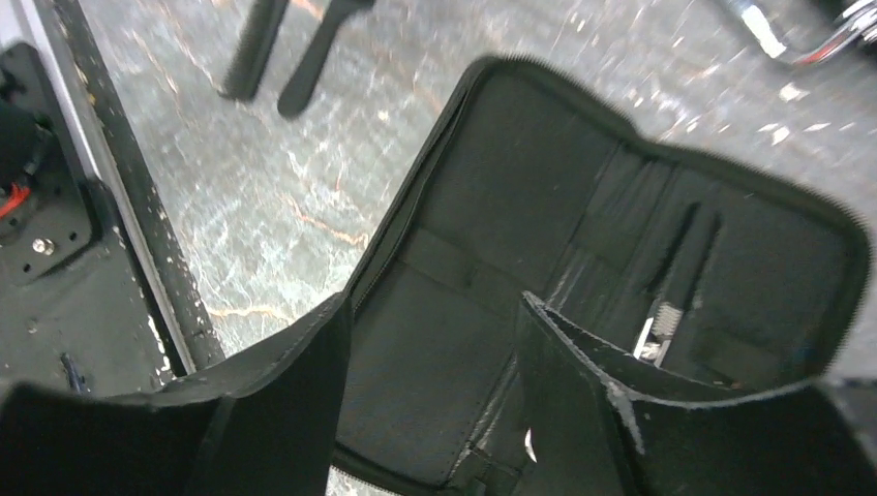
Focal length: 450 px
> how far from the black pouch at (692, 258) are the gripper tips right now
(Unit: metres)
0.144 metres
